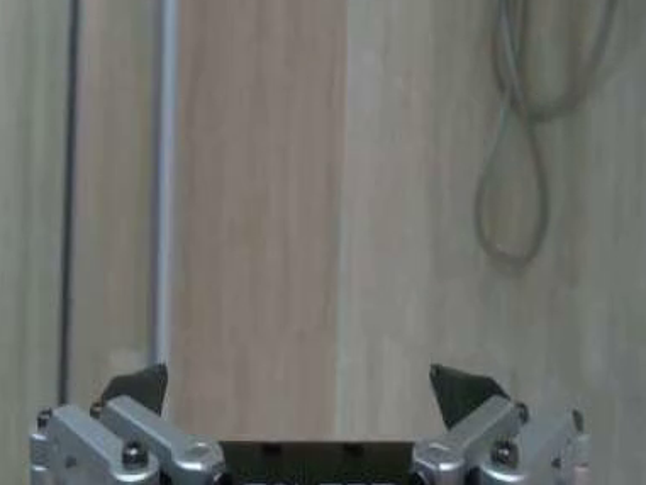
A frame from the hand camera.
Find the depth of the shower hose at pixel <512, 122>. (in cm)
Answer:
105.9cm
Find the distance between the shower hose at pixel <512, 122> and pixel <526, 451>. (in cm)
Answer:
98.0cm
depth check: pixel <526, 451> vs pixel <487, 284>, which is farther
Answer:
pixel <487, 284>
